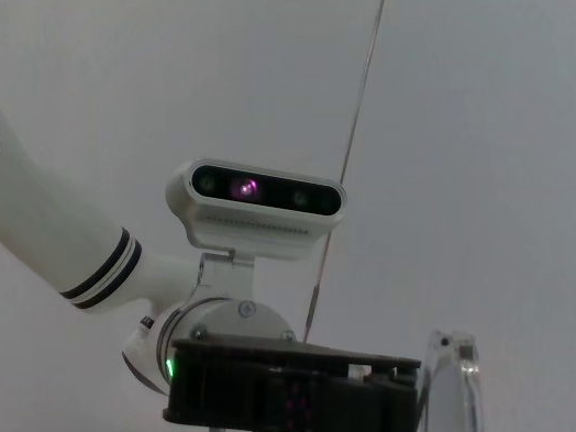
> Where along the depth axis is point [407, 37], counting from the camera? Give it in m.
about 0.673 m
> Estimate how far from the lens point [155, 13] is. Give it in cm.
about 66.9 cm
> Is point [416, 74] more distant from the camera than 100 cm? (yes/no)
no
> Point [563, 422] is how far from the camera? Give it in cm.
about 71.7 cm
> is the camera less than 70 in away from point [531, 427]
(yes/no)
yes
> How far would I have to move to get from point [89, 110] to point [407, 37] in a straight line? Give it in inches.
about 13.0 in
